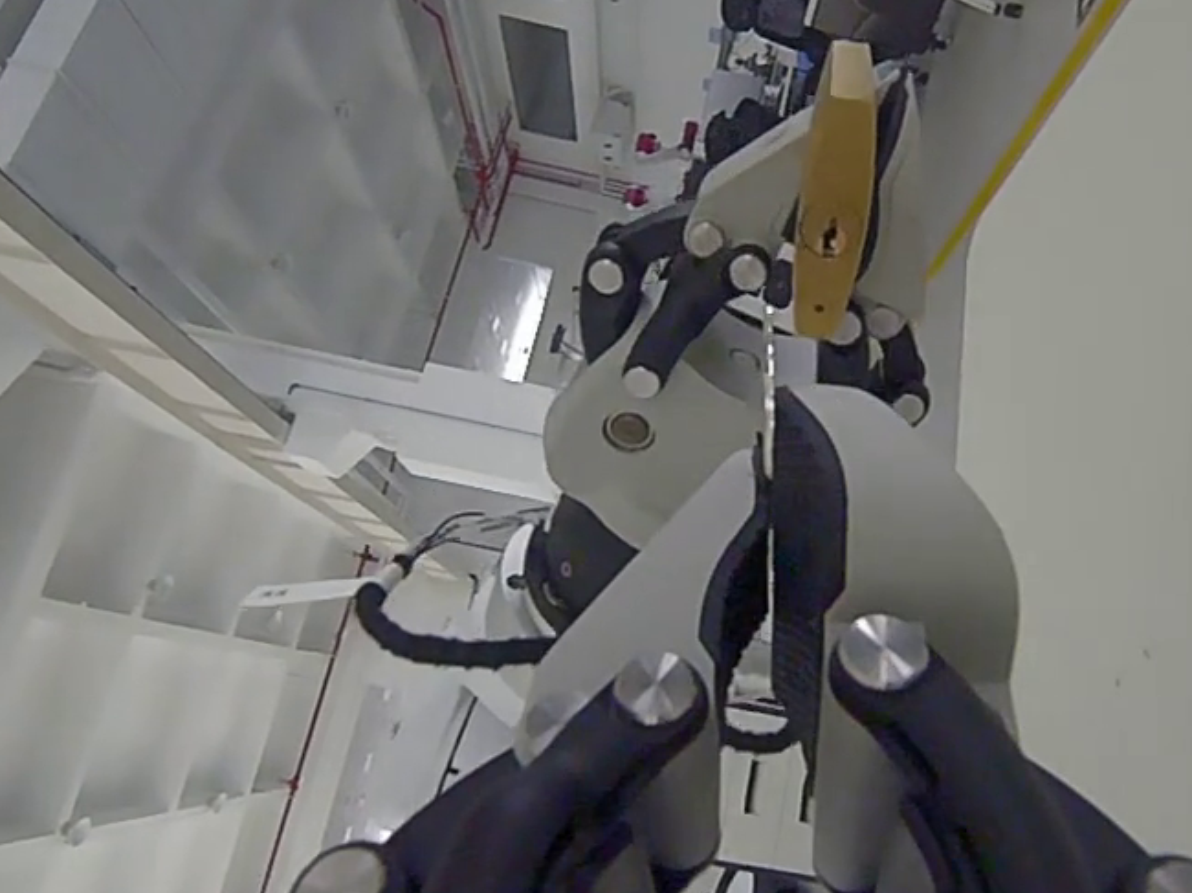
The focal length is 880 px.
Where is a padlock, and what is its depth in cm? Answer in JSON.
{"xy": [838, 195], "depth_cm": 15.3}
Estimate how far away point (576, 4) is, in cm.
561.8
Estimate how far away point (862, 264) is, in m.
0.169
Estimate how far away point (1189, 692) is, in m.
0.306
